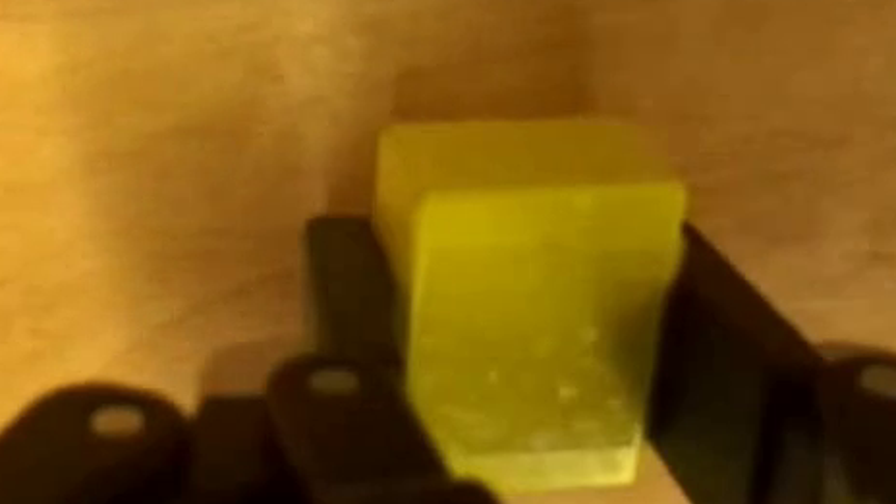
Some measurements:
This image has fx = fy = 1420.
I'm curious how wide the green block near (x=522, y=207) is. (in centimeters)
3 centimeters
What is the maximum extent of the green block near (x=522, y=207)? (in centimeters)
4 centimeters
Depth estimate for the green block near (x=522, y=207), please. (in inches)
6 inches
